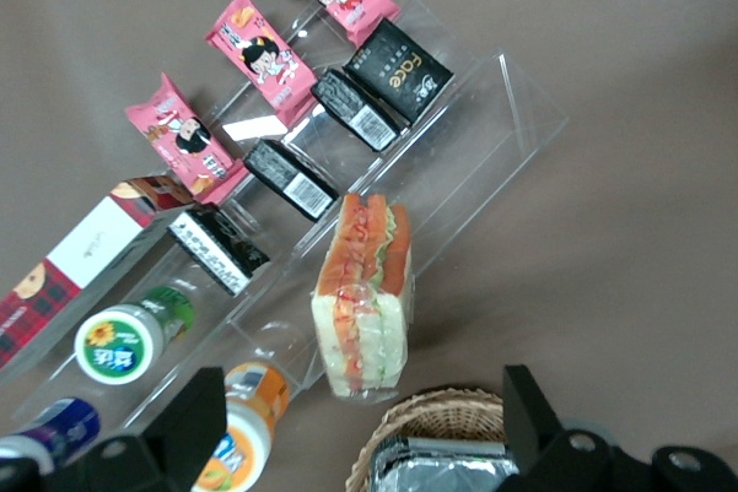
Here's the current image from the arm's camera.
how much further does the gripper need to advance to be level with the foil box at 430,479
Measure in cm. 24.8 centimeters
The orange cup at 240,434 is the target. How far do I shift sideways and vertically to align? Measure in cm. 8.4 centimeters to the left / 9.5 centimeters down
how much left or right till im lined up with the wicker basket at 430,416
Measure in cm. 4.0 centimeters to the right
Align with the foil box at 430,479: left or right? right
How far in the gripper's pointing direction does the sandwich at 362,299 lie beyond the fingertips? Measure in cm. 9.6 centimeters
Determine if the end effector, advanced 20 centimeters along its pointing direction, would still be short of the orange cup at 240,434. Yes or no? no
